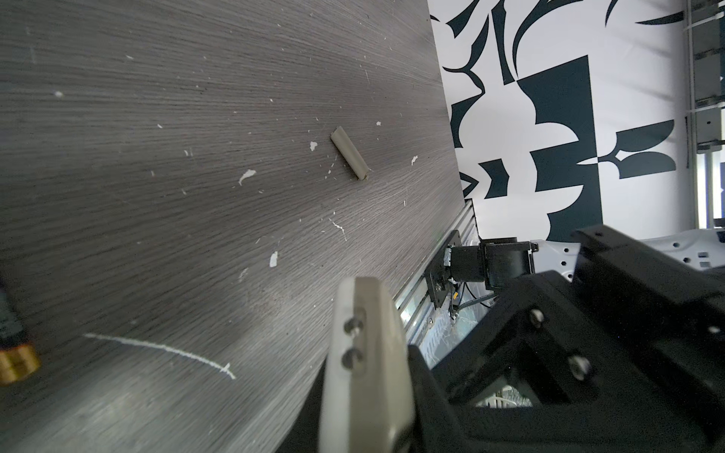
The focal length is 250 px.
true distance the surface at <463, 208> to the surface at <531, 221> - 19 cm
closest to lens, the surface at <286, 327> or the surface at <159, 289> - The surface at <159, 289>
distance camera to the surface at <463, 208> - 67 cm
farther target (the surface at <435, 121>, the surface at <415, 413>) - The surface at <435, 121>
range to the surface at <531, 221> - 68 cm
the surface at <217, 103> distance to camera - 17 cm
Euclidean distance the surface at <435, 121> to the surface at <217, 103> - 47 cm
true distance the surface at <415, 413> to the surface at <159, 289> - 14 cm
